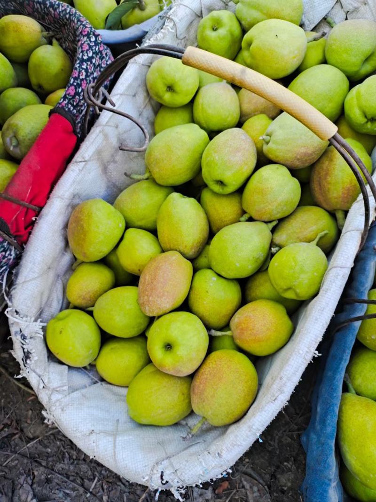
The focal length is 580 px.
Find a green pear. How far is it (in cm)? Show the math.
Location: (223, 387)
Edges: (209, 423), (238, 352)
Size in pixels = √((238 - 209)² + (423 - 352)²) = 77 px
Actual size ≈ 8.0 cm
Depth = focal length · actual size / size in pixels = 580 · 8.0 / 77 = 60.3 cm
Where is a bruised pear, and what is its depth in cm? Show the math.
Location: (182, 225)
Edges: (173, 193), (191, 258)
Size in pixels = √((191 - 173)² + (258 - 193)²) = 67 px
Actual size ≈ 7.8 cm
Depth = focal length · actual size / size in pixels = 580 · 7.8 / 67 = 67.5 cm
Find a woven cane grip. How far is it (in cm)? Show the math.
Location: (262, 89)
Edges: (187, 48), (336, 129)
Size in pixels = √((336 - 187)² + (129 - 48)²) = 170 px
Actual size ≈ 14.9 cm
Depth = focal length · actual size / size in pixels = 580 · 14.9 / 170 = 50.8 cm
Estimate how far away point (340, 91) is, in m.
0.679
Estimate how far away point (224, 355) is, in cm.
62.3
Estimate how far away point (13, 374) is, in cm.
82.4
